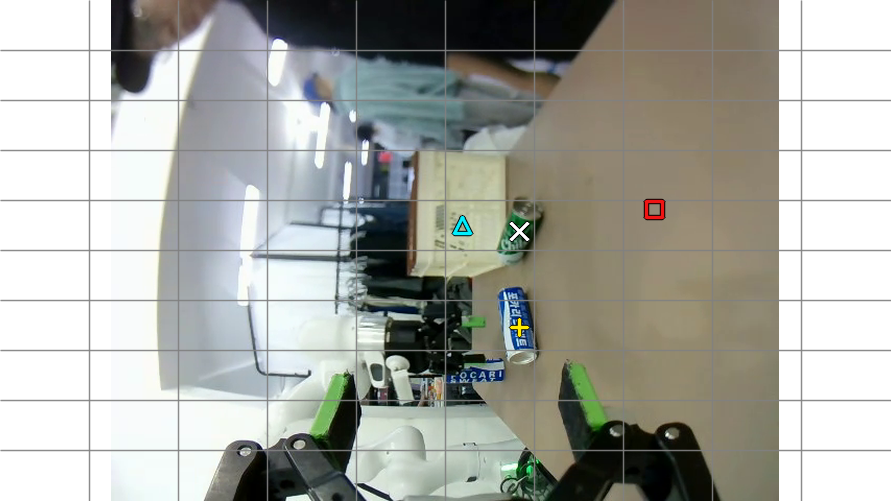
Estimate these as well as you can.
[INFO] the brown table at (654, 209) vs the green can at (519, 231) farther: the green can
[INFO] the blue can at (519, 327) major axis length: 5.3 inches
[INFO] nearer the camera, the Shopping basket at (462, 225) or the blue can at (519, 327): the blue can
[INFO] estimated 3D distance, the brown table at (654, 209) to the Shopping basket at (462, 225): 20.3 inches
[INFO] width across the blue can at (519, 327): 2.1 inches
